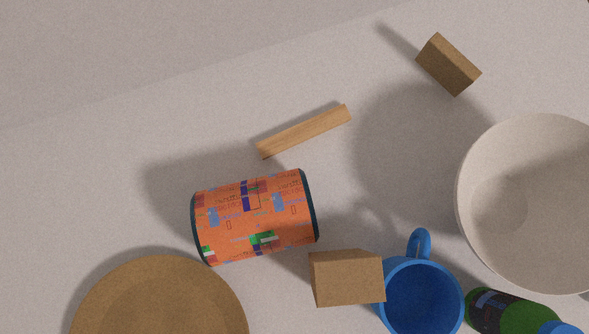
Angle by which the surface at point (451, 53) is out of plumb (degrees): 89
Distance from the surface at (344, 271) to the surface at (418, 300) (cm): 14.6
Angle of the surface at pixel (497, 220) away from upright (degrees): 90
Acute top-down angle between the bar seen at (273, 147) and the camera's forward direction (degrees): 66
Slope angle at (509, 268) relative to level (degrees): 59
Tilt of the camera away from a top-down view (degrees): 9
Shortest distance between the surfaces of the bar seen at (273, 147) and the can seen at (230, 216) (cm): 2.9
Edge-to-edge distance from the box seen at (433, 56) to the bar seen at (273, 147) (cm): 9.7
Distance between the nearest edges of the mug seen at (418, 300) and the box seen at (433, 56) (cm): 15.3
